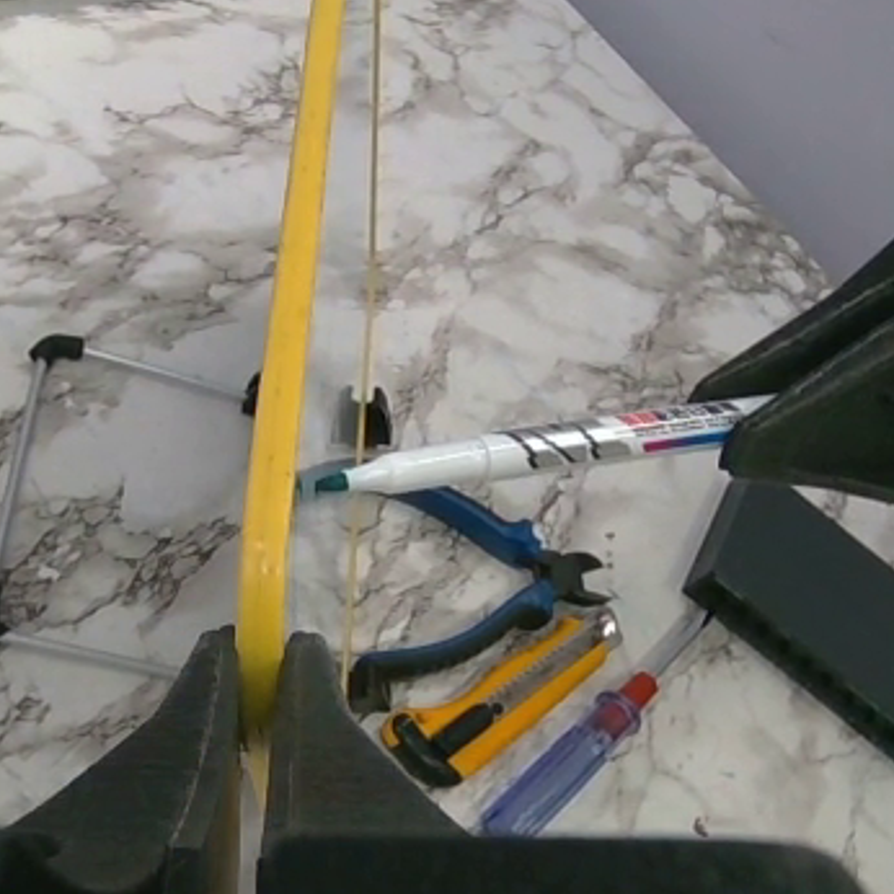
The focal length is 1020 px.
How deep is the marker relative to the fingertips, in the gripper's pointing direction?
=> 0.071 m
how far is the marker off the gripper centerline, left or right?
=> 0.084 m right
